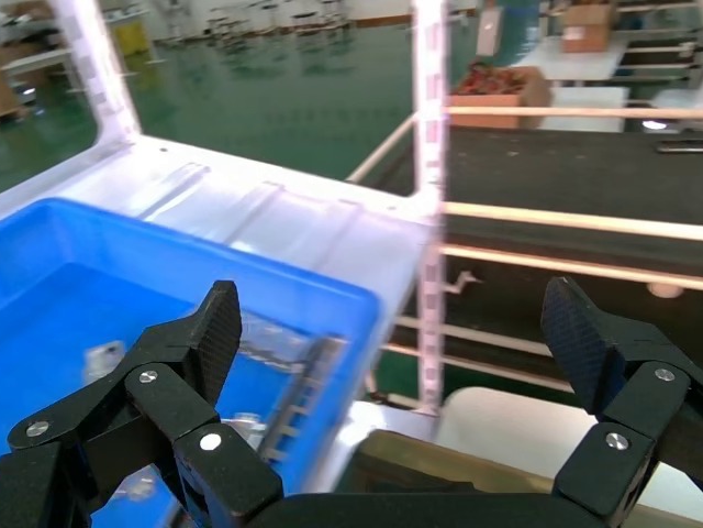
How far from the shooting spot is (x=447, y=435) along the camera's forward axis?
26.79 inches

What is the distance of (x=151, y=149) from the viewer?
2.331ft

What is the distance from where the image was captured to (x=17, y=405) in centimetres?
36.7

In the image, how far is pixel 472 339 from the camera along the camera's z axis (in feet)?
4.502

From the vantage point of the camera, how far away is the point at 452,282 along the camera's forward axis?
5.088 feet

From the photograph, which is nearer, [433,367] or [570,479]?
[570,479]

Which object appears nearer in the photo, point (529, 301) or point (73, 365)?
point (73, 365)

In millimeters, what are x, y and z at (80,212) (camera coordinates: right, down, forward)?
(-258, -49, 461)

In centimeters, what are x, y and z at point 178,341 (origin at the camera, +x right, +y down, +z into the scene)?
(-4.3, 2.0, 12.1)

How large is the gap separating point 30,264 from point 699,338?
1.496 m

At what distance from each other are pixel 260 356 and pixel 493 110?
147.1 cm

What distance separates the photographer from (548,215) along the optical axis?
3.425ft

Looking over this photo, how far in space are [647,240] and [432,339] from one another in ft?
2.043

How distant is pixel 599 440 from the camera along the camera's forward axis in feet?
0.270

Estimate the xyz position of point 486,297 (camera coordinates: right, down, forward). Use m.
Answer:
(0.423, 0.106, 1.491)

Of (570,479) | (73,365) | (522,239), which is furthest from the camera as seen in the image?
(522,239)

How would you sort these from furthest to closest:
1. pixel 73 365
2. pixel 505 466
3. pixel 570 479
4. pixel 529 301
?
1. pixel 529 301
2. pixel 505 466
3. pixel 73 365
4. pixel 570 479

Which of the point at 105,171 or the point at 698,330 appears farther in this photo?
the point at 698,330

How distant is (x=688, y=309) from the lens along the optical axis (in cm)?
135.2

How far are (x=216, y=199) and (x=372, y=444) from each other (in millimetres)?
379

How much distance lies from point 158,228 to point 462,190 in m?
0.955

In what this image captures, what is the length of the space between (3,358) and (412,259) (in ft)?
1.297

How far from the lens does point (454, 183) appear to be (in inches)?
51.16
